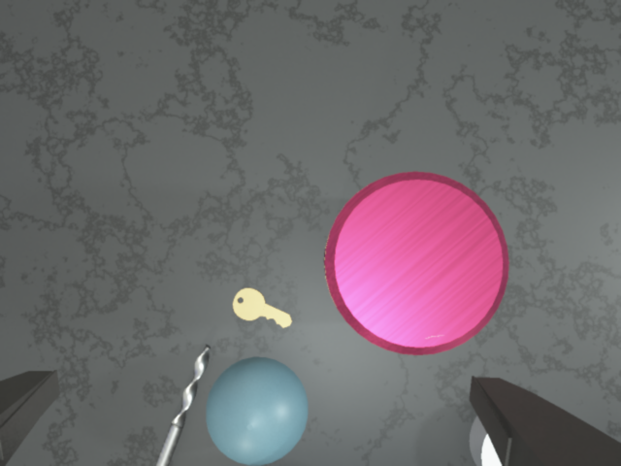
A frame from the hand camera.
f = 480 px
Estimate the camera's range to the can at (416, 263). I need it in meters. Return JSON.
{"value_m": 0.189}
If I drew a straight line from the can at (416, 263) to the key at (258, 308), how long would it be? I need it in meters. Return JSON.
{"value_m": 0.135}
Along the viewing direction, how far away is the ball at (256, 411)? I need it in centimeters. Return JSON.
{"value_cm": 24.2}
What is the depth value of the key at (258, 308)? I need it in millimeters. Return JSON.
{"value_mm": 297}
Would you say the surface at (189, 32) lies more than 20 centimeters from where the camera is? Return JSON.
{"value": true}
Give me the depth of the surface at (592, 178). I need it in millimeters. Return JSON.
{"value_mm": 299}
